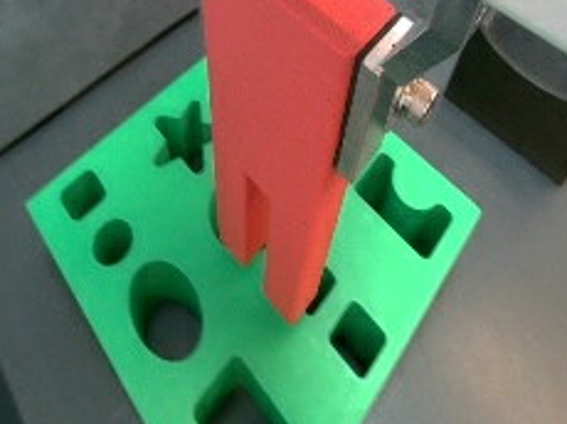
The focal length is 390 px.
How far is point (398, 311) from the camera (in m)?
0.240
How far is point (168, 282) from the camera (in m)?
0.272
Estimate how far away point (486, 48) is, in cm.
34.4
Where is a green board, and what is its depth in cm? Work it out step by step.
Pixel: (129, 228)
Edge pixels: (64, 173), (392, 368)
Span in the image = sqrt((392 - 64)^2 + (368 - 173)^2) = 382 px
Real span: about 24.5 cm
Depth = focal length * real span / span in the image = 390 * 24.5 / 382 = 25.0 cm
